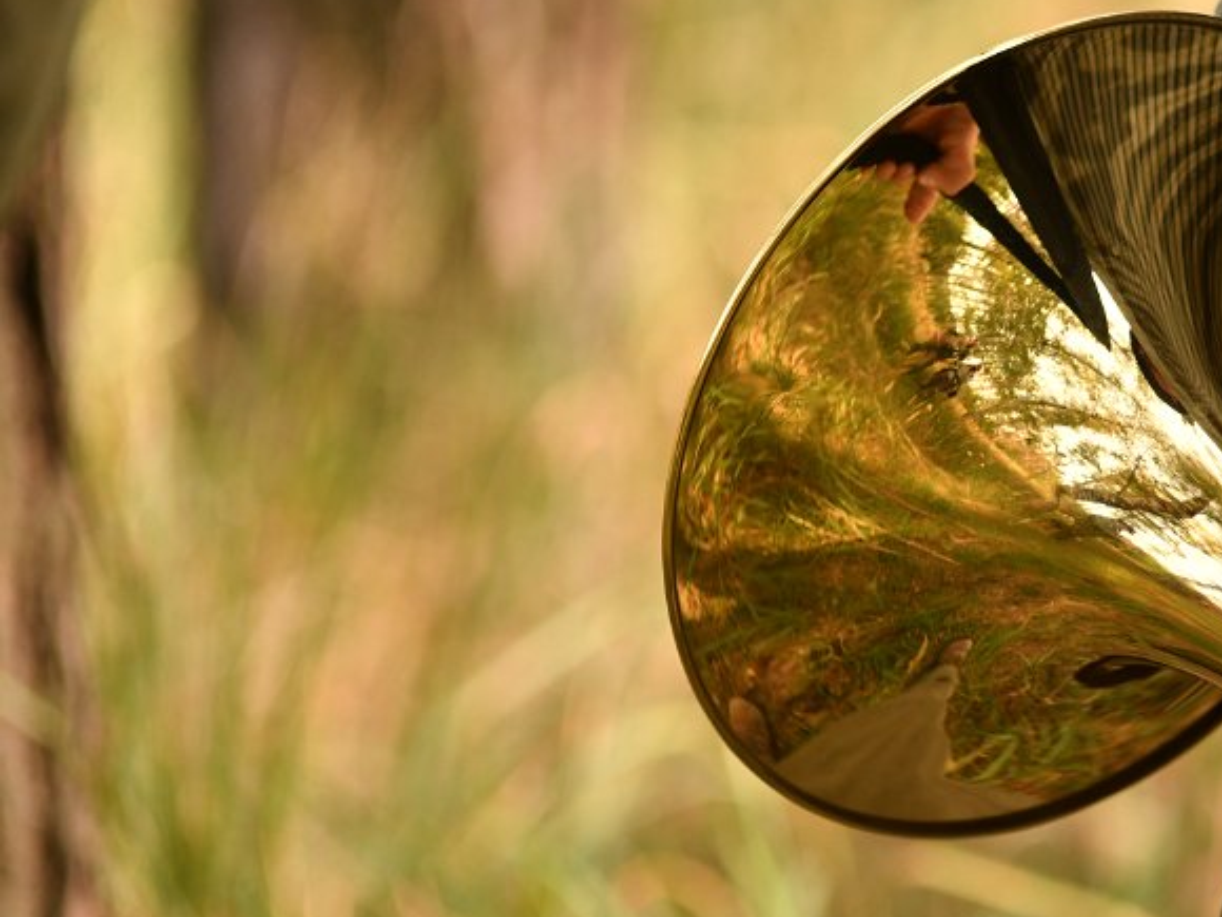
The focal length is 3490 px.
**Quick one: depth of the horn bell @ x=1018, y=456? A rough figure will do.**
1.2 meters

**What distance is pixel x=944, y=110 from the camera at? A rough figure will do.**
1.2 meters

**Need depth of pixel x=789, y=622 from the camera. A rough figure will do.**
1.3 meters

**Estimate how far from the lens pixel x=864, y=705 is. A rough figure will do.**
1.3 meters

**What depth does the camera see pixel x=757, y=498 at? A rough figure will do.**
1.3 meters

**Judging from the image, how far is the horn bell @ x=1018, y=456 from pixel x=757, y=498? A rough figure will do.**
0.1 meters

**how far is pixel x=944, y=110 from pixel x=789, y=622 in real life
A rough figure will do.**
0.2 meters

